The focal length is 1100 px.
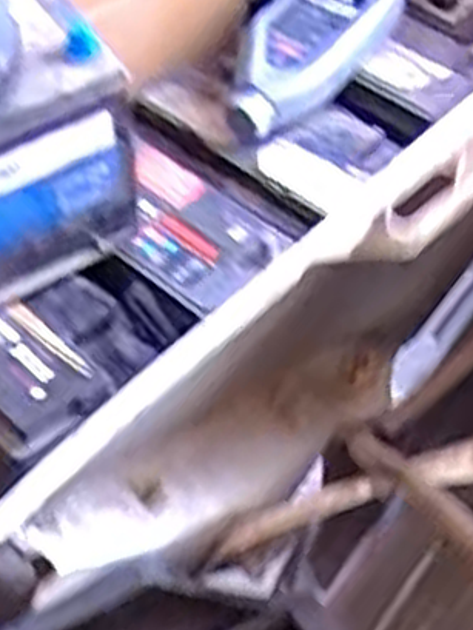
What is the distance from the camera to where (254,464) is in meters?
0.33

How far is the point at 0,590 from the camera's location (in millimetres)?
956

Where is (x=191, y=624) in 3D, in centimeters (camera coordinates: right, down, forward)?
(-1.2, 8.2, 28.5)

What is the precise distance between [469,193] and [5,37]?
58.9cm

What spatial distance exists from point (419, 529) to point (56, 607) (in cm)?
16.5

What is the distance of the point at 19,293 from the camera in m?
0.95

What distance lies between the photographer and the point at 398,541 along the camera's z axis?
0.40 m

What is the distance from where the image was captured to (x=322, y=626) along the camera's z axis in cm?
28.9

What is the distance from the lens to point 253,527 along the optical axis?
12.40 inches

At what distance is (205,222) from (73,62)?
8.02 inches

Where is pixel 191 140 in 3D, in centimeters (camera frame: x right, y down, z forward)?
(-4.5, -16.8, 111.2)

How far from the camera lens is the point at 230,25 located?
1207mm

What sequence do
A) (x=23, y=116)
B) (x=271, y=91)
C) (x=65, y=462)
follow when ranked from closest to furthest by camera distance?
1. (x=65, y=462)
2. (x=23, y=116)
3. (x=271, y=91)

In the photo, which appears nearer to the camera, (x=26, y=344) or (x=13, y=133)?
(x=13, y=133)

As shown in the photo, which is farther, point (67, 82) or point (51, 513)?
point (67, 82)

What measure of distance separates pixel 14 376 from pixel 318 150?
1.294ft

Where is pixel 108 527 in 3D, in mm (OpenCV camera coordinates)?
(-33, 55, 282)

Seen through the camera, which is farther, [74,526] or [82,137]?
[82,137]

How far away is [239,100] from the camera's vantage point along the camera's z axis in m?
1.08

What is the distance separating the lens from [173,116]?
3.704ft

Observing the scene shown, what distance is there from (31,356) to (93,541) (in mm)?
653

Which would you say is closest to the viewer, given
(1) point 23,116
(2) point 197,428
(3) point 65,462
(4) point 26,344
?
(3) point 65,462

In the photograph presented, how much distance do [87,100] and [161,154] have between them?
0.20 m
